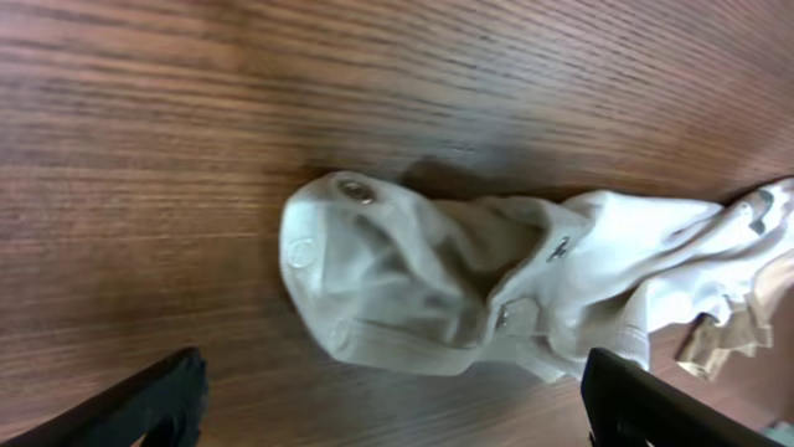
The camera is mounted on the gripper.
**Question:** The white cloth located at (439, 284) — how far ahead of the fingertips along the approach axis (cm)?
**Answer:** 3.8

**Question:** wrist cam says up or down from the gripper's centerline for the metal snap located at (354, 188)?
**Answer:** up

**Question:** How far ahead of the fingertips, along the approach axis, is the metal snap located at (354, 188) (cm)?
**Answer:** 3.0

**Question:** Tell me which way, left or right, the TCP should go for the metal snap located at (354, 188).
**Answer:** left

